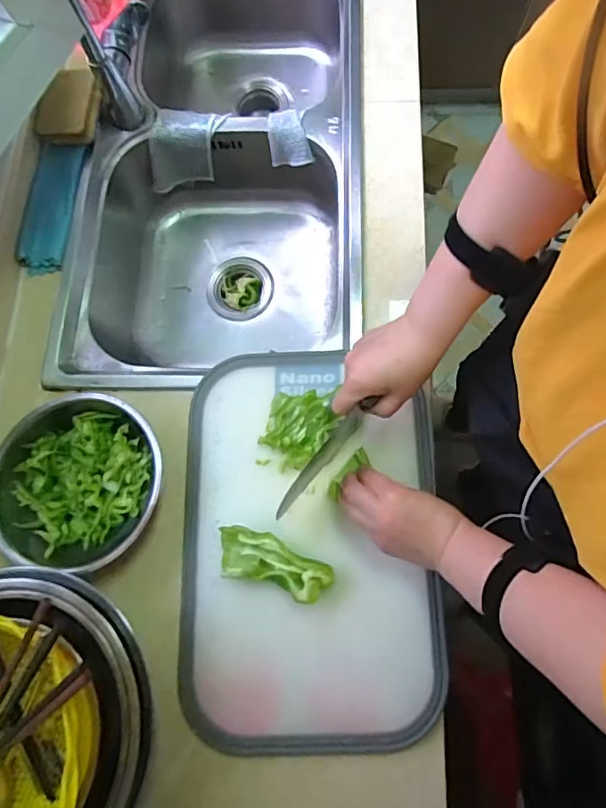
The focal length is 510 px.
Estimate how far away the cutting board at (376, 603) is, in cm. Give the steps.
Edges: (312, 351), (312, 755)
Physical size: about 43.5 cm
Size in pixels = 755 - 351 = 404 px
Distance = focal length * physical size / size in pixels = 510 * 43.5 / 404 = 54.9 cm
